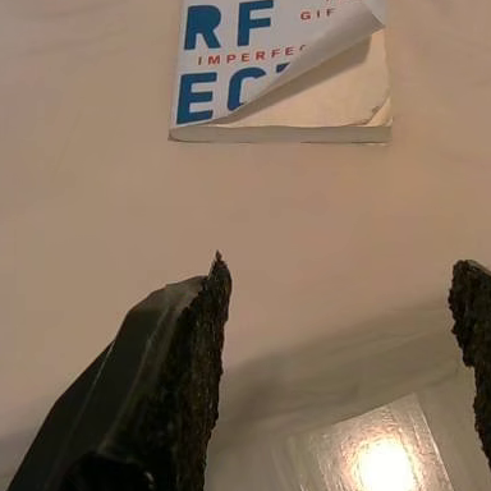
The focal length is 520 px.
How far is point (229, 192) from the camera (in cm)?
25.1
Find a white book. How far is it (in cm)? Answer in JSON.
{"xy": [283, 60], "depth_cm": 26.2}
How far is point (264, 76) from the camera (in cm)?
25.9
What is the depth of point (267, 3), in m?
0.28
